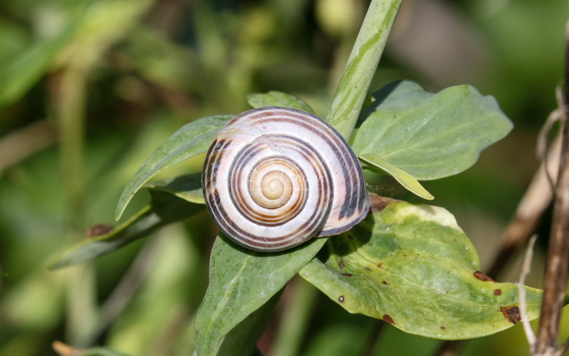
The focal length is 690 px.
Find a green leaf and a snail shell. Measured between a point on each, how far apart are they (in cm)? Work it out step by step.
Green leaf: pixel (417, 276), depth ≈ 8.7 cm
Snail shell: pixel (282, 179), depth ≈ 9.1 cm
Gap in the image plane ≈ 2.1 cm
Depth gap = 9.1 - 8.7 = 0.4 cm
Distance = √(gap in the image plane² + depth gap²) = √(2.1² + 0.4²) = 2.1 cm
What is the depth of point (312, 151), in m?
0.089
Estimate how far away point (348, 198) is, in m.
0.089
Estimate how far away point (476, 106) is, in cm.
9.1
